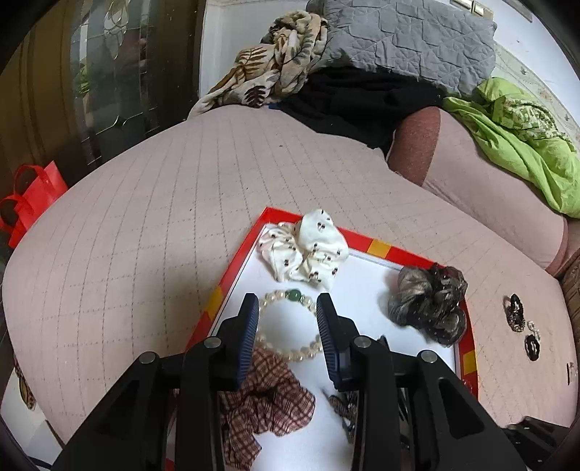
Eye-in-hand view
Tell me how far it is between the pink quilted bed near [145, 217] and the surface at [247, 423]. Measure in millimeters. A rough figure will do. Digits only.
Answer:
261
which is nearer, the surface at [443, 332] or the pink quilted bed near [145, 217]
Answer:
surface at [443, 332]
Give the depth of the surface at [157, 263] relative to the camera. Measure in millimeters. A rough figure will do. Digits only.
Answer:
205
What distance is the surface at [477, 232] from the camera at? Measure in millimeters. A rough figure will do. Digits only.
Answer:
378
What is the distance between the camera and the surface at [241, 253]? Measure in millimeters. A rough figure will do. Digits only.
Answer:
204
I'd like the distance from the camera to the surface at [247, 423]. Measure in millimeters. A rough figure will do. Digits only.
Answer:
99
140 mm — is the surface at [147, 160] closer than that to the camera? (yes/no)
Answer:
no
